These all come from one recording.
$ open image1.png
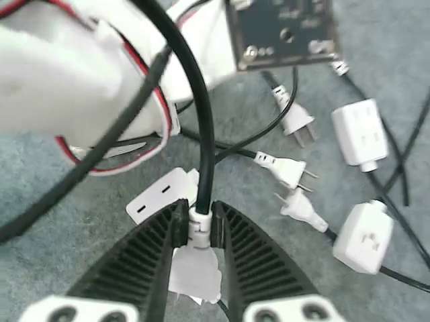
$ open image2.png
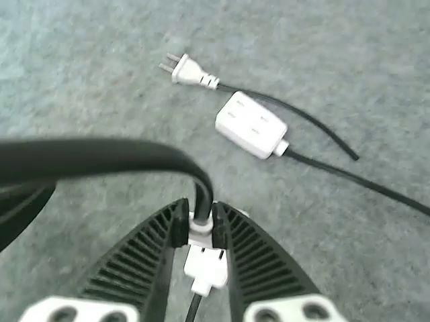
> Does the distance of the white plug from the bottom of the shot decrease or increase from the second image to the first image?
decrease
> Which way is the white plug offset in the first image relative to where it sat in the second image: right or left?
right
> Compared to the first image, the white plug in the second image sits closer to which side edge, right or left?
left
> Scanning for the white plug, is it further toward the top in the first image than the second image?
no
